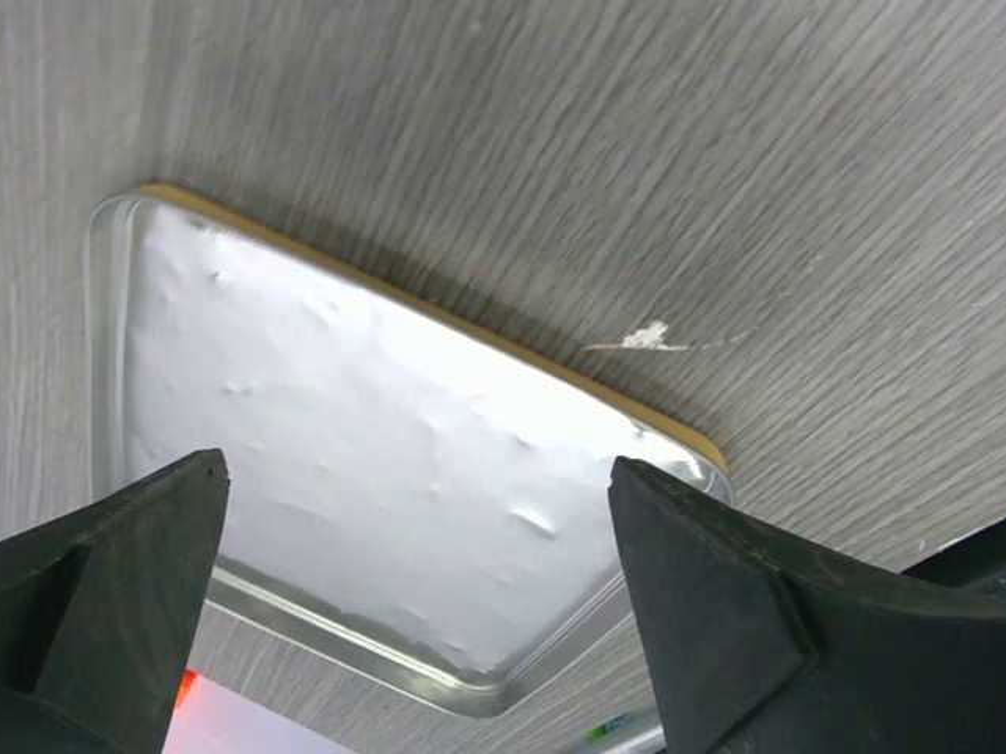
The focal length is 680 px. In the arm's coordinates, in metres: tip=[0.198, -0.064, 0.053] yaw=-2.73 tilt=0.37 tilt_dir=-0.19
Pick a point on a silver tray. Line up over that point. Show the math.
Silver tray: pixel (422, 446)
Going straight down, the gripper lands at: (461, 359)
Gap right in the picture: about -0.012 m
Gap up in the picture: about -0.036 m
Picture right, in the arm's axes = (cos(yaw), sin(yaw)) = (cos(-2.73), sin(-2.73)) = (-0.916, -0.400)
Picture up, in the arm's axes = (-sin(yaw), cos(yaw)) = (0.400, -0.916)
Move = gap right * picture right + gap up * picture up = -0.012 * (-0.916, -0.400) + (-0.036) * (0.400, -0.916) = (-0.003, 0.038) m
New position = tip + move = (0.198, -0.064) + (-0.003, 0.038) = (0.195, -0.026) m
Distance to move = sqrt((-0.003)^2 + 0.038^2) = 0.038 m
Lined up to begin with (within 0.02 m)? 0.038 >= 0.02, so no
